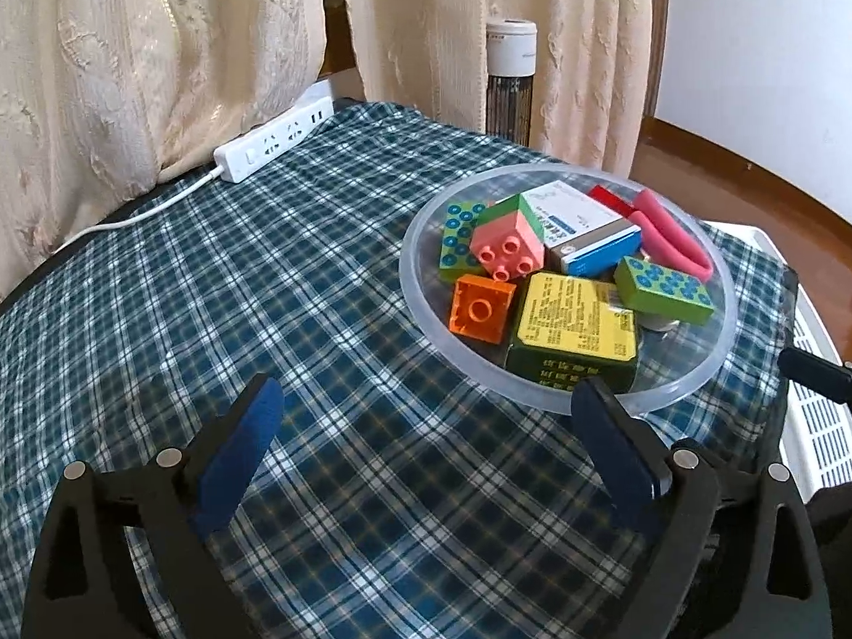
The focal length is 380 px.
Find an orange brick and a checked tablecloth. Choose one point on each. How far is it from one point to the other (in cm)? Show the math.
Orange brick: at (481, 308), depth: about 21.2 cm
Checked tablecloth: at (240, 285), depth: about 27.2 cm
Offset in the image plane: about 17.7 cm
Depth offset = 27.2 - 21.2 = 6.0 cm
Total distance = sqrt(offset in the image plane^2 + depth offset^2) = sqrt(17.7^2 + 6.0^2) = 18.7 cm
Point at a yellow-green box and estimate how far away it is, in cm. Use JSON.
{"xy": [576, 331], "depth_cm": 17.3}
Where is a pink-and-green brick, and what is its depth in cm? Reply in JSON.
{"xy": [508, 242], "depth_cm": 20.1}
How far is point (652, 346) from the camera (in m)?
0.20
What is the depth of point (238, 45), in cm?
36.4
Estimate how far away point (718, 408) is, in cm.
16.2
